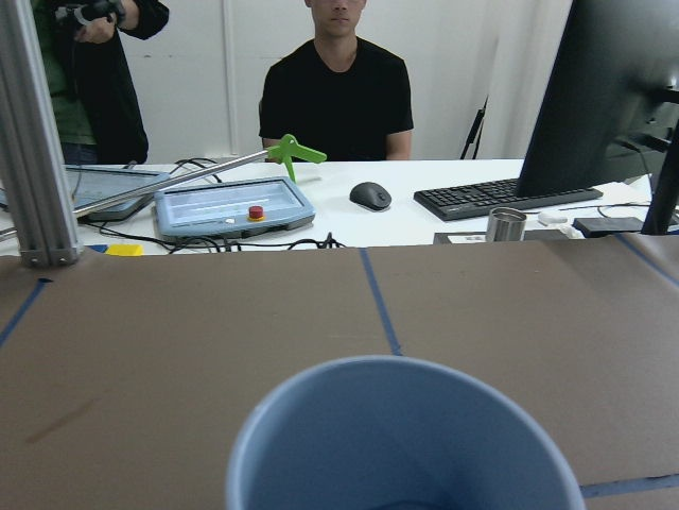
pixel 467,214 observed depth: 105 centimeters
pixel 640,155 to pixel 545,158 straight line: 24 centimeters
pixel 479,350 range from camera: 51 centimeters
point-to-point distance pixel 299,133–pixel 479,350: 114 centimeters
